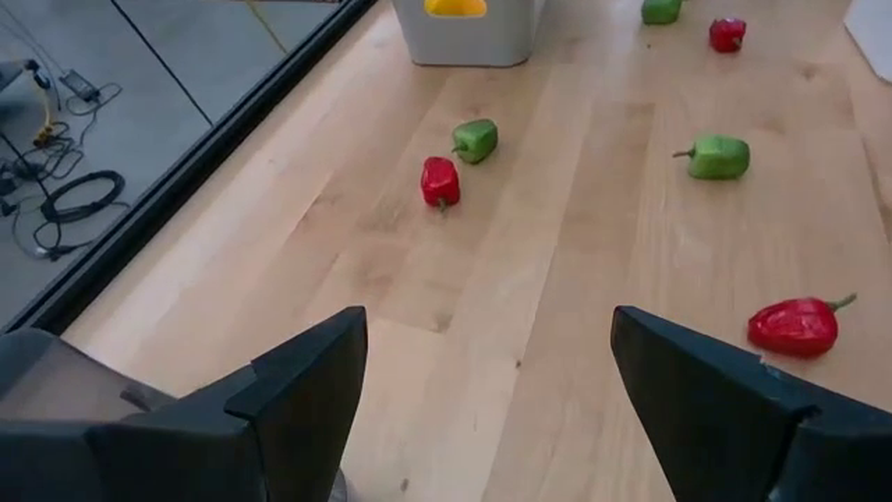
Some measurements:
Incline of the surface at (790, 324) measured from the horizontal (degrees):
21
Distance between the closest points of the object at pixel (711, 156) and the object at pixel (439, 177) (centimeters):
15.2
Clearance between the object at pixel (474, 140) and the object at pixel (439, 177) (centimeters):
2.2
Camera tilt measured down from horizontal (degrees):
50
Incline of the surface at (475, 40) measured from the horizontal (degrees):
88
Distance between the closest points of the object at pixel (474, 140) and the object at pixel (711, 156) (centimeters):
12.9
